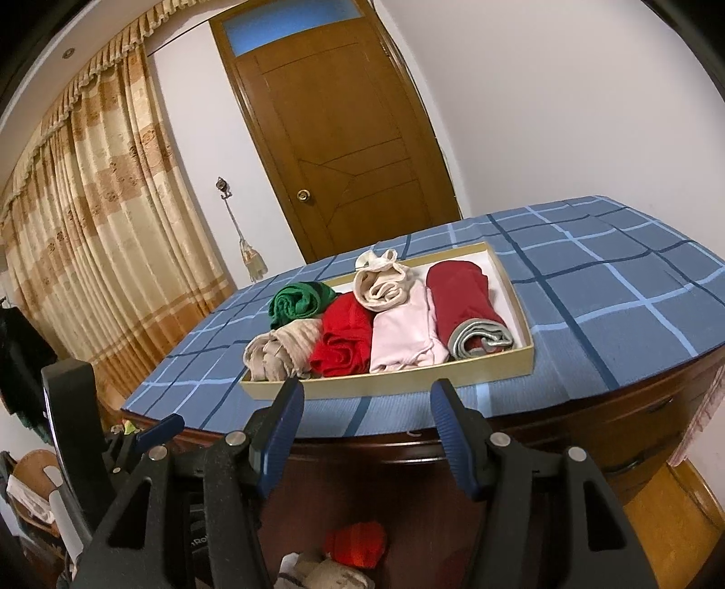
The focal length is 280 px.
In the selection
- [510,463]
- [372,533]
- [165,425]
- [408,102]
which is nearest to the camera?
[510,463]

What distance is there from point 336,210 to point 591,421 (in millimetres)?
1419

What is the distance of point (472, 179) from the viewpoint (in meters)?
1.256

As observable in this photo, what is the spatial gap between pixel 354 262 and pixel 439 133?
1136mm

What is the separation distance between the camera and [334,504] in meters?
0.301

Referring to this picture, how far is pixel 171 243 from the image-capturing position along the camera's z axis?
116.1cm

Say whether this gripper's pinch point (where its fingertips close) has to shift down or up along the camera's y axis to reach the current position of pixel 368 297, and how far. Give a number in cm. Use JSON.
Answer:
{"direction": "up", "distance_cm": 5.3}

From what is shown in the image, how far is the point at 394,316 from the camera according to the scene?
294mm

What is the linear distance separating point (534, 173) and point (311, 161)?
1.042 meters

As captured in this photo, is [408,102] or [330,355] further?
[408,102]

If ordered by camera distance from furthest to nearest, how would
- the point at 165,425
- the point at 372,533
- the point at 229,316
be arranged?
the point at 229,316
the point at 372,533
the point at 165,425

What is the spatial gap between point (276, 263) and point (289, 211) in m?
0.295

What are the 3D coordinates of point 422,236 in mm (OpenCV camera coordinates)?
(133, -180, 633)

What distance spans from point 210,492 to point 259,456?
1.9 cm

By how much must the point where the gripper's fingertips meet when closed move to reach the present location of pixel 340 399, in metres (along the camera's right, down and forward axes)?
(-0.026, 0.048, 0.129)

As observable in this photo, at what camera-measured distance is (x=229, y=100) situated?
1023 millimetres

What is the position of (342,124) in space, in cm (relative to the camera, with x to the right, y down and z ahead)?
(-11.9, -96.4, 118.7)

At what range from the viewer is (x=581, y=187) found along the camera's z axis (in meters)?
0.575

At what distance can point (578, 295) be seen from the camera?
244 mm

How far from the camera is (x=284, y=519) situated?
293mm

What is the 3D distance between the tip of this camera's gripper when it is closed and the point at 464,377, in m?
0.115

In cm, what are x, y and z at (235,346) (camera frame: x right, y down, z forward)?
(-23.8, 6.2, 46.7)

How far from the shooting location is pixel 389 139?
1.250 m

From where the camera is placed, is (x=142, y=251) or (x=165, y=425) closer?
(x=165, y=425)

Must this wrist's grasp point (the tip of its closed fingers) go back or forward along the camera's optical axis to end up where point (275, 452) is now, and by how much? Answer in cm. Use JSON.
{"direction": "back", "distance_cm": 5.4}

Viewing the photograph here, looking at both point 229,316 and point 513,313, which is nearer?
point 513,313

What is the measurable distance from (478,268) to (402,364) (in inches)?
6.21
